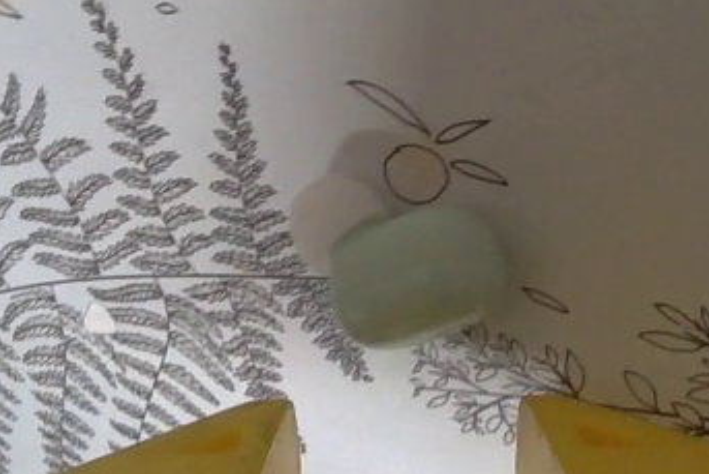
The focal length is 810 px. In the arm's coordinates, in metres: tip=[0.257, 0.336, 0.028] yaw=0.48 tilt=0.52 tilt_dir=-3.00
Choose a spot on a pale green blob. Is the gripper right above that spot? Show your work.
Pale green blob: pixel (418, 276)
Spot straight below the gripper: (456, 374)
Error right in the image: about -0.003 m
Error up in the image: about 0.015 m
Image right, in the arm's axes = (cos(yaw), sin(yaw)) = (cos(0.48), sin(0.48)) = (0.887, 0.462)
Image up, in the arm's axes = (-sin(yaw), cos(yaw)) = (-0.462, 0.887)
Move = error right * image right + error up * image up = -0.003 * (0.887, 0.462) + 0.015 * (-0.462, 0.887) = (-0.010, 0.012) m
Goal = tip + move = (0.257, 0.336) + (-0.010, 0.012) = (0.247, 0.348) m
Length of the move = sqrt((-0.010)^2 + 0.012^2) = 0.016 m
Lined up (within 0.02 m)? 0.016 < 0.02, so yes
